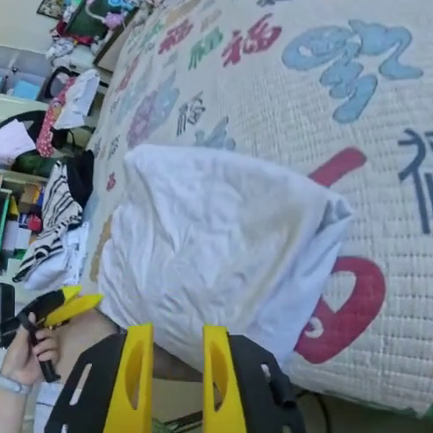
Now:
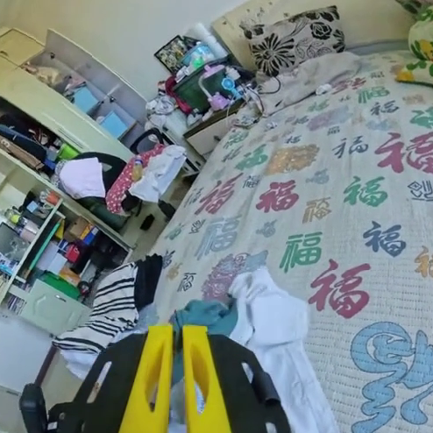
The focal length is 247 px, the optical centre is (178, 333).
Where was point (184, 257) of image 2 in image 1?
[108, 134]
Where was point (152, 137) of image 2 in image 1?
[61, 75]
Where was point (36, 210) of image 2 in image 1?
out of view
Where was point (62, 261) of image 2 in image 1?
[27, 234]
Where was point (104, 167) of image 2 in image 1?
[27, 124]
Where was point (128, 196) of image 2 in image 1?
[55, 133]
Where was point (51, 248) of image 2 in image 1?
[11, 226]
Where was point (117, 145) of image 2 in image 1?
[35, 103]
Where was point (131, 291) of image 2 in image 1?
[65, 187]
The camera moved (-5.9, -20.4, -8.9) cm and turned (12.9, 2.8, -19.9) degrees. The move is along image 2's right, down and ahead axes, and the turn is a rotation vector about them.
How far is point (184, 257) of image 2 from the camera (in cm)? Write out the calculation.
Match in image 1: (108, 134)
Lens distortion: too large to triangulate
Estimated depth ≈ 70.0 cm
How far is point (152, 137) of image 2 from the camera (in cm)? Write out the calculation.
Match in image 1: (61, 75)
Lens distortion: too large to triangulate
Estimated depth ≈ 126.5 cm
